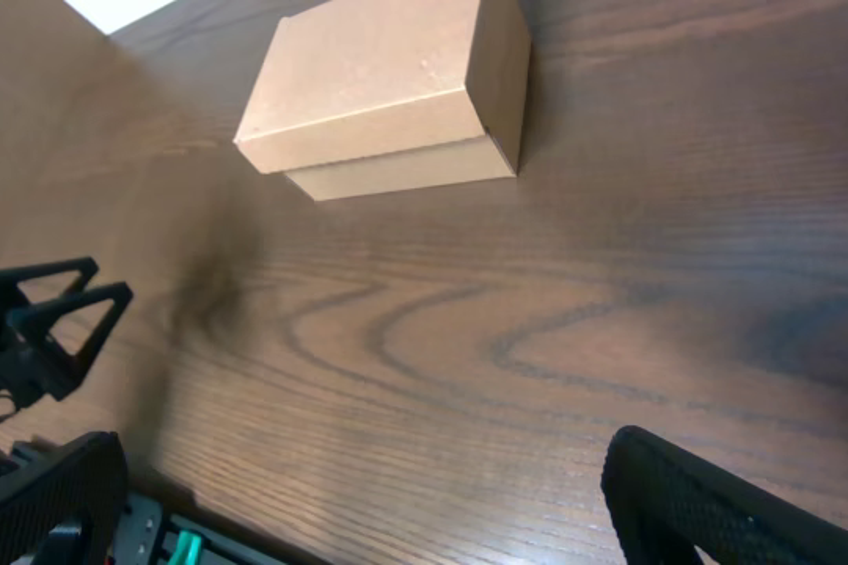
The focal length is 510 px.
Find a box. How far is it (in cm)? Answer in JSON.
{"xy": [387, 107], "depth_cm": 32.6}
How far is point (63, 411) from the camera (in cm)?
58.9
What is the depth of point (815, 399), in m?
0.242
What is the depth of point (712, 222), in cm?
29.5
